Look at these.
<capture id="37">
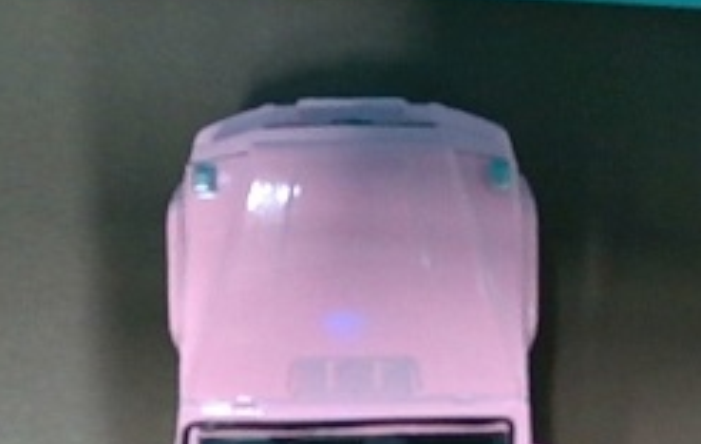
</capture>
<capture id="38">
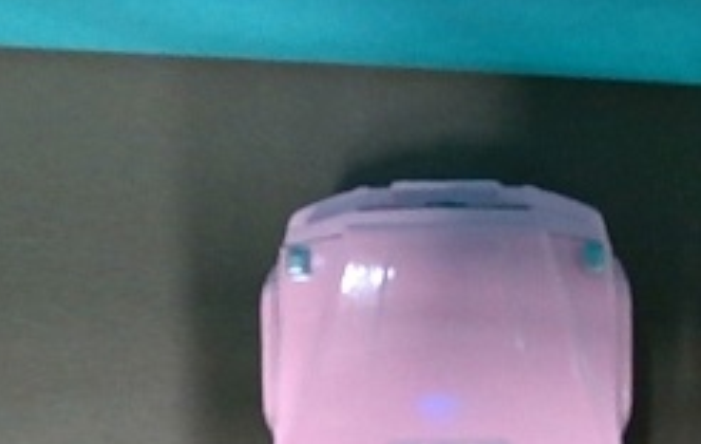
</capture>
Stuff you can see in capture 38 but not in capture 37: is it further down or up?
up

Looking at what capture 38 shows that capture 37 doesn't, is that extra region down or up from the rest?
up

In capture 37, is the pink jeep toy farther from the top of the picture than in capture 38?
no

